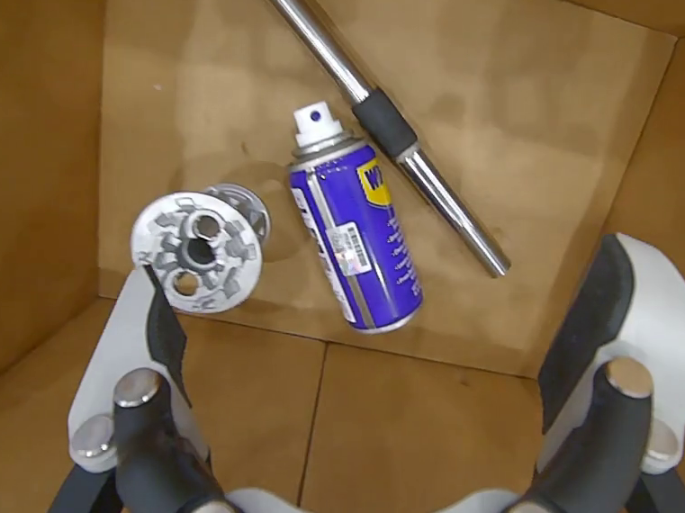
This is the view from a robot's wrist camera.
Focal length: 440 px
In reality, the blue spray can is 4 cm wide.
The estimate for the length of the blue spray can is 12 cm.
Looking through the camera, the blue spray can is about 21 cm away.
